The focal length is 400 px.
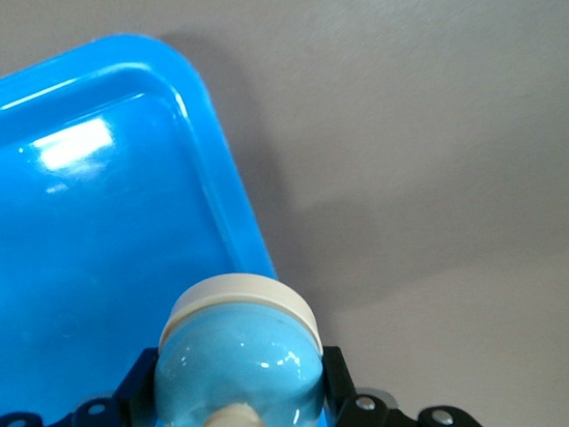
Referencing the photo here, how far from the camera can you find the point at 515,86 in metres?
0.203

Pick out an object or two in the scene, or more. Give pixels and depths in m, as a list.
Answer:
- blue bell (240, 383): 0.117 m

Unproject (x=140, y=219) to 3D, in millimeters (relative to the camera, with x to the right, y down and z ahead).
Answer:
(-80, 3, 218)

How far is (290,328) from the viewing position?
12.8cm

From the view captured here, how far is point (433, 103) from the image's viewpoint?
0.204 meters

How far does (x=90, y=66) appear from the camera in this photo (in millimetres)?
168

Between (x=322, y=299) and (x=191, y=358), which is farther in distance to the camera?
(x=322, y=299)

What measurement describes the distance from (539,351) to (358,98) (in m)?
0.188

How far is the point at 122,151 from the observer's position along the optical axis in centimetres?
20.8

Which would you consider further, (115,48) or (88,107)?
(88,107)

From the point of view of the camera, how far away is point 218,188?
182mm

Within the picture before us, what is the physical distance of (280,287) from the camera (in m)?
0.145

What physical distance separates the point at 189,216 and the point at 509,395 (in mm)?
227

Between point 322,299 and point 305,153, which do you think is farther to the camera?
point 322,299

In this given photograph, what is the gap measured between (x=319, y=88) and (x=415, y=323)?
14.7 centimetres

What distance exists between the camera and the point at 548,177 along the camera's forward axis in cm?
21.6

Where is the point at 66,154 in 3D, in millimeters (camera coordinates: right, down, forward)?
(-116, -31, 208)

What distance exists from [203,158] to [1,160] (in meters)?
0.121
